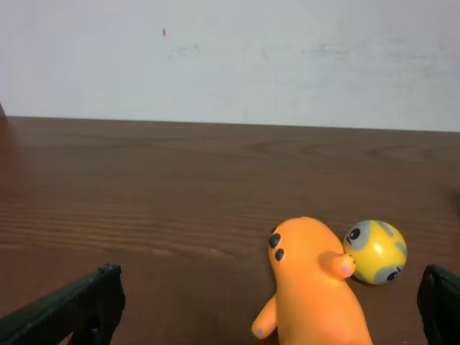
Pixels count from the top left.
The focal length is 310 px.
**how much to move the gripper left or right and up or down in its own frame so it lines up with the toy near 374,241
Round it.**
right: 10 cm and down: 11 cm

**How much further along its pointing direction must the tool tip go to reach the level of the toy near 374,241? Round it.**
roughly 15 cm

